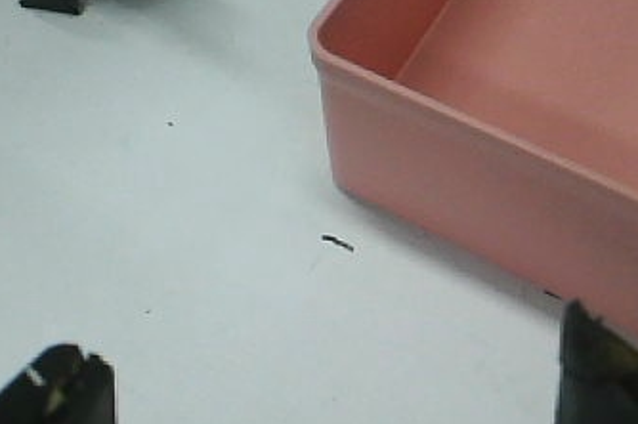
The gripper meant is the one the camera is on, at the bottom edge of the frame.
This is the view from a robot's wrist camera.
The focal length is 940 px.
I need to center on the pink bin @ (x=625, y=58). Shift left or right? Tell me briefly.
Going by the photo, right.
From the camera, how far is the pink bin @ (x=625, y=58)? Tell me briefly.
Depth: 47.1 cm.
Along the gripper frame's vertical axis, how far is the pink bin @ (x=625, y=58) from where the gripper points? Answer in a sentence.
Move the gripper 5.1 cm down.
